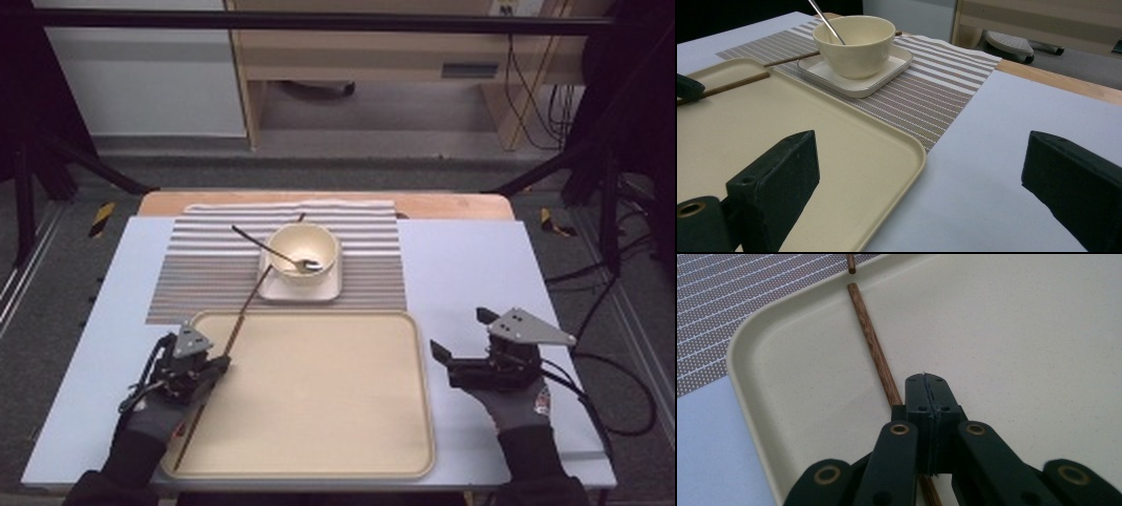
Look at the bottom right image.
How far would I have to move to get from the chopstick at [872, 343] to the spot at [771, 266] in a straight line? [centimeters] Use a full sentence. The spot at [771, 266] lies at a distance from the chopstick at [872, 343] of about 11.0 centimeters.
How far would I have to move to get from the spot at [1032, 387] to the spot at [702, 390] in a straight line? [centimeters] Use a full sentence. The spot at [702, 390] lies at a distance from the spot at [1032, 387] of about 18.2 centimeters.
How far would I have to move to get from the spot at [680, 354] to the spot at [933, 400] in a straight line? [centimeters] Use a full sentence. The spot at [933, 400] lies at a distance from the spot at [680, 354] of about 15.5 centimeters.
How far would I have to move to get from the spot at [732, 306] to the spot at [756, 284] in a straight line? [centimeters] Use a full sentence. The spot at [756, 284] lies at a distance from the spot at [732, 306] of about 2.3 centimeters.
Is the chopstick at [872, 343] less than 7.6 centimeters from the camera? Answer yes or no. no
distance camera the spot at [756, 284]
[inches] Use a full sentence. In camera coordinates, the spot at [756, 284] has a depth of 6.3 inches.
